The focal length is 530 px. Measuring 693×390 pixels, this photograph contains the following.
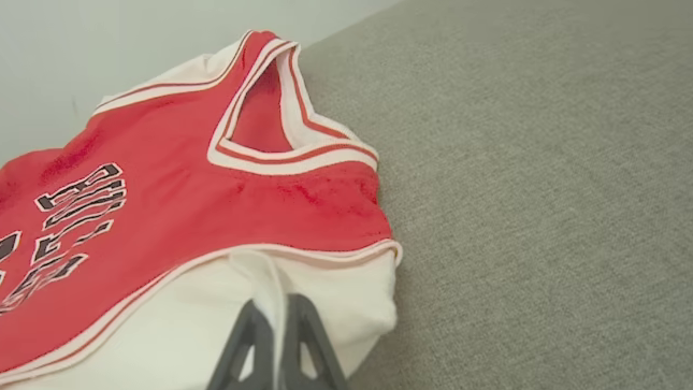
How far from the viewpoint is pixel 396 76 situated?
34.1cm

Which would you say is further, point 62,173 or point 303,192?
point 62,173

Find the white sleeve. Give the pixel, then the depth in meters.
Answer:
(123, 386), 0.148 meters

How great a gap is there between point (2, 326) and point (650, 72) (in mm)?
324

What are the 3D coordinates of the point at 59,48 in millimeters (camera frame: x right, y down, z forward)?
(-298, -152, 556)

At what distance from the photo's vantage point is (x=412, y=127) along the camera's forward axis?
286mm

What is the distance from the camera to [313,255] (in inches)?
7.63

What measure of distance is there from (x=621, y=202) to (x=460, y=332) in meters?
0.081

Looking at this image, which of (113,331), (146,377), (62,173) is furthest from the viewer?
(62,173)

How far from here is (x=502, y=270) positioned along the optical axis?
7.72 inches

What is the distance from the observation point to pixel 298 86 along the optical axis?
13.10 inches

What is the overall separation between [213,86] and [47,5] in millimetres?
267

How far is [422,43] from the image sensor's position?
1.217 feet

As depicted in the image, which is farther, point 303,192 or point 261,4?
point 261,4

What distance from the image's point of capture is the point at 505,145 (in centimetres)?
25.2

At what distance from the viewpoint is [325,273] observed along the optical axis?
189 mm

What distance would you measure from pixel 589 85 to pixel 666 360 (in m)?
0.155

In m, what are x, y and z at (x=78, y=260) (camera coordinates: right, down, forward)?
(-0.139, 0.033, 0.260)
